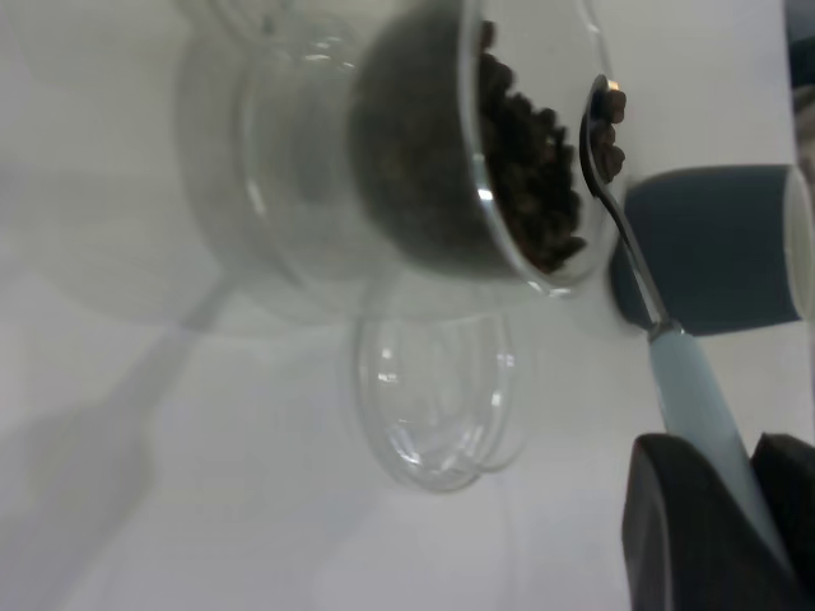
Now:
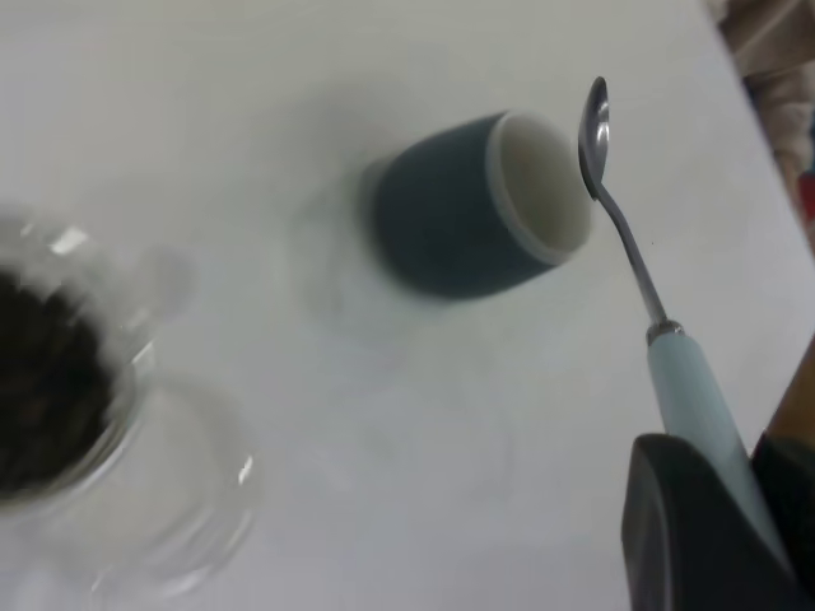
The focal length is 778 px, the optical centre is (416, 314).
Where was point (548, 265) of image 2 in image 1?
[798, 317]
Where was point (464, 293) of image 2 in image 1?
[685, 321]
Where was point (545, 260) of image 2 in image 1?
[799, 312]
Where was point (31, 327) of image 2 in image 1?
[536, 128]
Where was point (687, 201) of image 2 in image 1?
[766, 351]
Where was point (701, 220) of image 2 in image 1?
[771, 373]
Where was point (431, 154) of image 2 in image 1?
[705, 181]
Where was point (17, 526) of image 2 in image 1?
[335, 349]
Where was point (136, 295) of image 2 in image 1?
hidden
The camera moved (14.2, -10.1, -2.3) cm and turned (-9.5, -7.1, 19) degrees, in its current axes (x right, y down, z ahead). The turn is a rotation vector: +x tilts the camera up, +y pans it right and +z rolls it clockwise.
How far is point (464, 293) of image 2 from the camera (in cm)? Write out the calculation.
Match in image 1: (685, 321)
Lens distortion: small
Without the rotation = (685, 321) rotated by (9.5, 7.1, -19) degrees = (769, 78)
Parallax in x = 769 − 464 = 305 px
Pixels from centre = 769 − 416 = 353 px
Depth = (focal length × move right − pixels from centre × move ahead) / parallax = (778 × 14.2 − 353 × (-2.3)) / 305 = (11047.6 − (-811.9)) / 305 = 11859.5 / 305 = 38.9 cm
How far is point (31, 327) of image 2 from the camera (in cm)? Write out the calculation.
Match in image 1: (536, 128)
Lens distortion: small
Without the rotation = (536, 128) rotated by (9.5, 7.1, -19) degrees = (550, -68)
Parallax in x = 550 − 31 = 519 px
Pixels from centre = 550 − 416 = 134 px
Depth = (focal length × move right − pixels from centre × move ahead) / parallax = (778 × 14.2 − 134 × (-2.3)) / 519 = (11047.6 − (-308.2)) / 519 = 11355.8 / 519 = 21.9 cm
